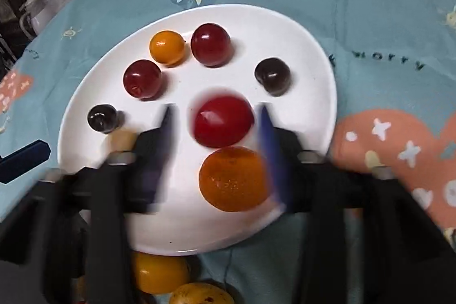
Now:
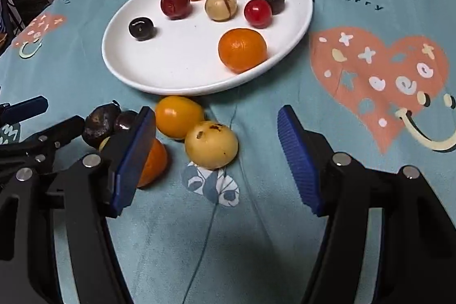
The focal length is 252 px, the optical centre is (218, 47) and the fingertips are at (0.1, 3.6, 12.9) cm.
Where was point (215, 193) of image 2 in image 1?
out of view
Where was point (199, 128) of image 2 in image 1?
[184, 299]
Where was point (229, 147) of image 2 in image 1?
out of view
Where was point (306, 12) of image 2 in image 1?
[327, 96]
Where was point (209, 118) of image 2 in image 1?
[197, 268]
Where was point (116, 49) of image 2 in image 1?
[74, 149]
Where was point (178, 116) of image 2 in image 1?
[157, 280]
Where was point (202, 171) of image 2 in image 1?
out of view
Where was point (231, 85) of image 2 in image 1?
[224, 243]
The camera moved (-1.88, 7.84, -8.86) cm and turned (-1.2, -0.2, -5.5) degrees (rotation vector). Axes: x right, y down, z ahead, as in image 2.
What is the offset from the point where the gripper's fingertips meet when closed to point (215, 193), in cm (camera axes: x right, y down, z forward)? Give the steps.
Match in image 1: out of view, so can't triangulate
Depth ~ 16.0 cm
Right of the camera ~ -0.2 cm
Down from the camera ~ 10.6 cm
From the fingertips = (right, down, depth) - fingertips = (-0.2, 10.6, 16.0) - (0.1, 3.6, 12.9) = (-0.3, 7.0, 3.1) cm
Between the fingers? no
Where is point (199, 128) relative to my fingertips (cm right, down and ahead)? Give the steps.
Match in image 1: (184, 299)
Lens distortion: too large to triangulate
Depth ~ 17.6 cm
Right of the camera ~ -1.4 cm
Down from the camera ~ 5.9 cm
From the fingertips = (right, down, depth) - fingertips = (-1.4, 5.9, 17.6) - (0.1, 3.6, 12.9) = (-1.5, 2.3, 4.7) cm
Between the fingers? no
